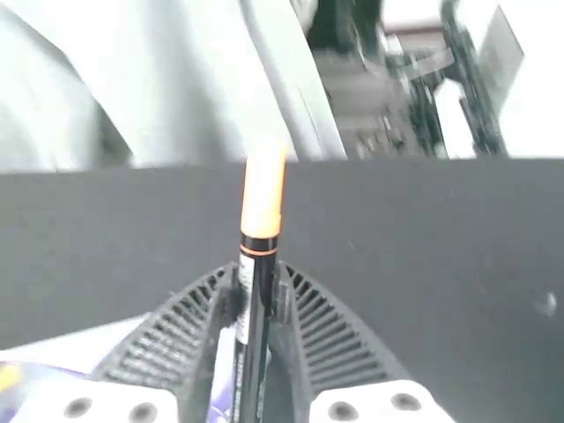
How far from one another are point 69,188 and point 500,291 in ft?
1.669

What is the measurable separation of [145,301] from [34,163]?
0.496 m

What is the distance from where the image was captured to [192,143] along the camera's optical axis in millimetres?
784

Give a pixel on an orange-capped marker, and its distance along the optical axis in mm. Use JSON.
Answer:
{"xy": [263, 195], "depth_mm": 121}

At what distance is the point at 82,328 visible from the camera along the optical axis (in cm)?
42.5

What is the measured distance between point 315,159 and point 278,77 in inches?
11.99

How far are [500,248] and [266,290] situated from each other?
1.068 ft

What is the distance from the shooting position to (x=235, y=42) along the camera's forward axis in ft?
2.063

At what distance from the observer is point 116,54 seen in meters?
0.621

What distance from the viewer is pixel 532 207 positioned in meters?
0.388

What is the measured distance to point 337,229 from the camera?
16.47 inches

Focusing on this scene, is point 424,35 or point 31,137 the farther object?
point 424,35

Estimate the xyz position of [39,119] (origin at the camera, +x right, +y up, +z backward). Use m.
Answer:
(-0.422, 0.154, -0.714)

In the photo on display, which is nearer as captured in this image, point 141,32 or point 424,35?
point 141,32

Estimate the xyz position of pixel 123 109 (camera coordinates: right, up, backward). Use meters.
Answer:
(-0.262, 0.165, -0.687)

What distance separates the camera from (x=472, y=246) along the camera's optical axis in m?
0.381

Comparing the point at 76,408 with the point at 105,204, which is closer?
the point at 76,408

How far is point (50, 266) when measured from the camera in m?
0.472
